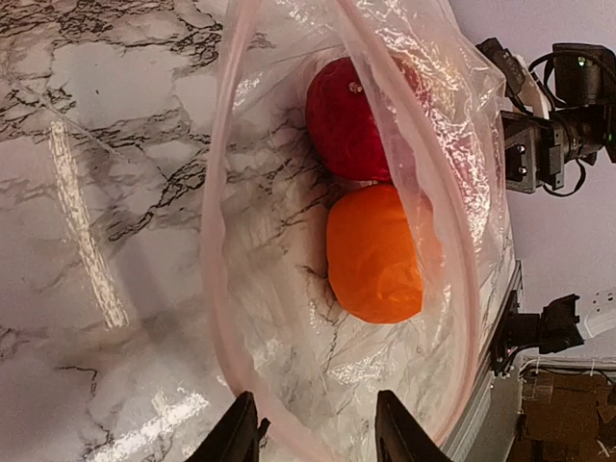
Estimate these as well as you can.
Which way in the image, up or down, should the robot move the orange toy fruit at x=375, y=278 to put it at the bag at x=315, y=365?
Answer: down
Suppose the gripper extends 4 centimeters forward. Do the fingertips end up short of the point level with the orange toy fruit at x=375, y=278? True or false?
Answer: true
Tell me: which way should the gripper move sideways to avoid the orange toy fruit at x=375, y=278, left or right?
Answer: left
